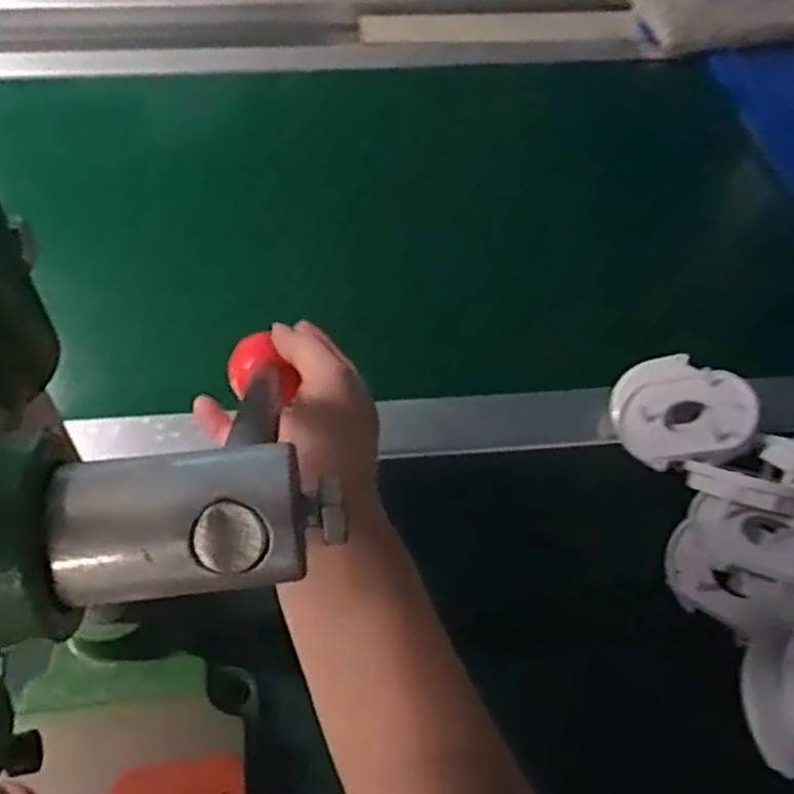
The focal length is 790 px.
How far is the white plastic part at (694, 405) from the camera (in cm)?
42.9
